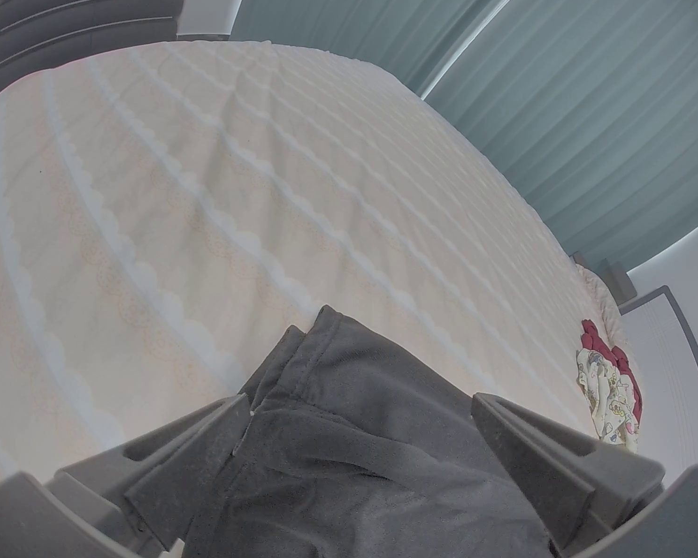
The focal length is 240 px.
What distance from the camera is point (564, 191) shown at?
1093 mm

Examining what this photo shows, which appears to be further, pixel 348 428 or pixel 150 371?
pixel 348 428

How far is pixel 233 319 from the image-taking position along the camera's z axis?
0.504ft

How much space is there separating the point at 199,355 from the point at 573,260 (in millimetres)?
1969

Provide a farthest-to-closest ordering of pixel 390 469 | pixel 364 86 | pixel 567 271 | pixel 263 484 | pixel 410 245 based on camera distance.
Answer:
pixel 567 271 > pixel 364 86 > pixel 410 245 > pixel 390 469 > pixel 263 484

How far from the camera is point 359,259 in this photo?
238 millimetres

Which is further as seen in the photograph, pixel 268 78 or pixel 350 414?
pixel 268 78

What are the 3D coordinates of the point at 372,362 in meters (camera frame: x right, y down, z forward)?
(0.017, 0.065, 0.182)

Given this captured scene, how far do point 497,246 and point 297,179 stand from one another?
41.7 centimetres

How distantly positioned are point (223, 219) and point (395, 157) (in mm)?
332

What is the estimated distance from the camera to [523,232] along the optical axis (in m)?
0.644

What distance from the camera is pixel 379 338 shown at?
0.196 metres

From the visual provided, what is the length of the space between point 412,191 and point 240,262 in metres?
0.296

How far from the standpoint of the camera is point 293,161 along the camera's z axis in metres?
0.264

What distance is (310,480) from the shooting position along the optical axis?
119 mm

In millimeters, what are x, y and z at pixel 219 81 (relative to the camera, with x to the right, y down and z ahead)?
(-199, -300, 283)

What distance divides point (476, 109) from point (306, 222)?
1427 millimetres

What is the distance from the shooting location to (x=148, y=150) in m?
0.175

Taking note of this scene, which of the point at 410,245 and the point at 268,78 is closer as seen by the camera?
the point at 410,245

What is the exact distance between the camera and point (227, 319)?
0.152 m

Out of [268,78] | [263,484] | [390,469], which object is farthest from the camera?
[268,78]

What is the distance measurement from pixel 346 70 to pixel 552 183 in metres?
1.300

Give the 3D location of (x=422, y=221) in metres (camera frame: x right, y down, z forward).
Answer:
(0.105, -0.083, 0.336)
